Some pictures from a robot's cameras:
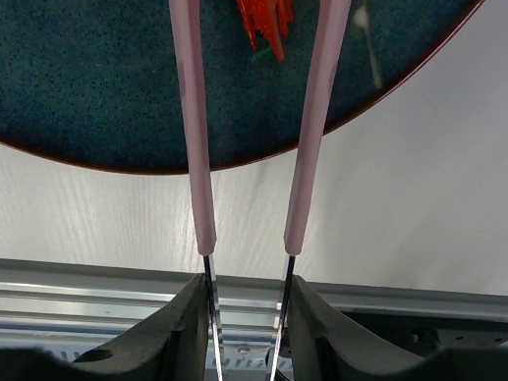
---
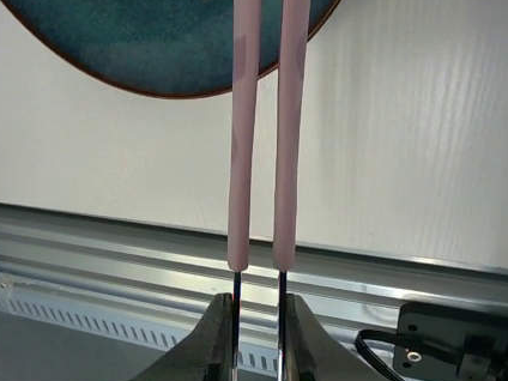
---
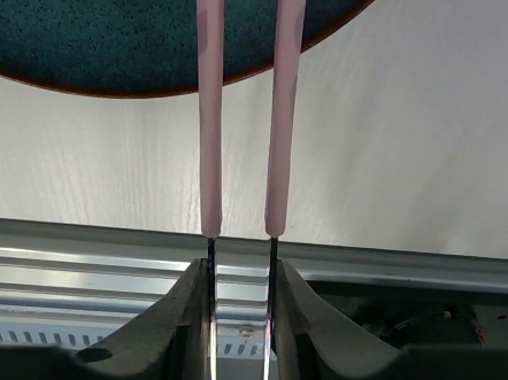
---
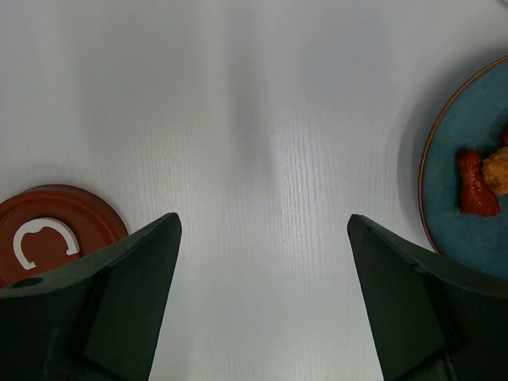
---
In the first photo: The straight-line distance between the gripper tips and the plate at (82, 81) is 3.7 inches.
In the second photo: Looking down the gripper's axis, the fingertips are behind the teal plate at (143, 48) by 5.9 inches.
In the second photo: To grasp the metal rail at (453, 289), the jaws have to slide right.
